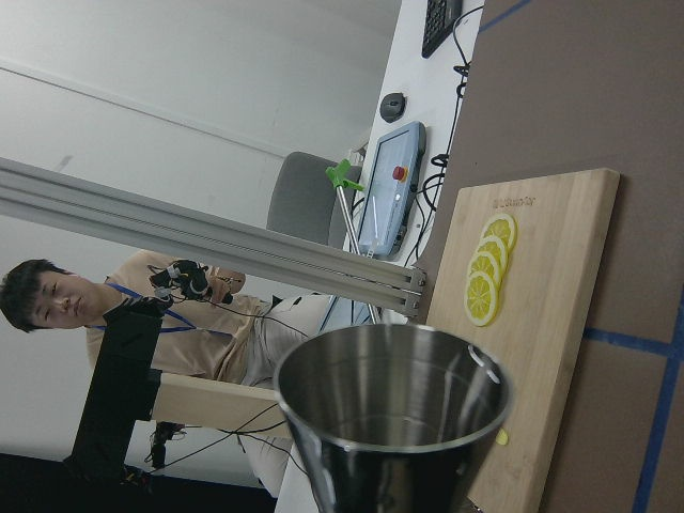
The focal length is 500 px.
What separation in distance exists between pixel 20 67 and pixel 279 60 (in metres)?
1.202

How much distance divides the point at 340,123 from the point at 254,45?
596mm

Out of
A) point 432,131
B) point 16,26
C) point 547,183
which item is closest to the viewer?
point 547,183

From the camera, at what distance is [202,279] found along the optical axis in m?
1.266

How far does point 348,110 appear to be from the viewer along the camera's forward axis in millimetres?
2767

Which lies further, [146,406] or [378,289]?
[146,406]

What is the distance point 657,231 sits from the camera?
38.8 centimetres

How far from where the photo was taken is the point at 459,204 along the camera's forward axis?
64.5 centimetres

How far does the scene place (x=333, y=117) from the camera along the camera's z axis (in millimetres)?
2736

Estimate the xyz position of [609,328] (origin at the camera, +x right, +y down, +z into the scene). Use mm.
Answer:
(219, 57, 407)

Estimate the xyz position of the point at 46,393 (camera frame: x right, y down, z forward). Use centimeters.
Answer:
(-135.8, 61.8, 227.2)

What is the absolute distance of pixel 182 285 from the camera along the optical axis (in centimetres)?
126.0

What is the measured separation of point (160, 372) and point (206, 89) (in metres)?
1.708

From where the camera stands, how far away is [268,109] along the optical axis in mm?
2612

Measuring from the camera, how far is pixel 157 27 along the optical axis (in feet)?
7.952

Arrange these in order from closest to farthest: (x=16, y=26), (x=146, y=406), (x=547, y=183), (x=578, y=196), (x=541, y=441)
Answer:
1. (x=541, y=441)
2. (x=578, y=196)
3. (x=547, y=183)
4. (x=146, y=406)
5. (x=16, y=26)

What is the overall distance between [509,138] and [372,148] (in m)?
0.789

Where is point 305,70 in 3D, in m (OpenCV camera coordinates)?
(-0.202, -1.019, 2.677)

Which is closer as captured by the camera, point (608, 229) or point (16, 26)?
point (608, 229)

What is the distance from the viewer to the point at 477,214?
1.970ft

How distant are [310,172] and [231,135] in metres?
0.741

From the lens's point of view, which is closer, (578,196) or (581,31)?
(578,196)

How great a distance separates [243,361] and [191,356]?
0.565 feet
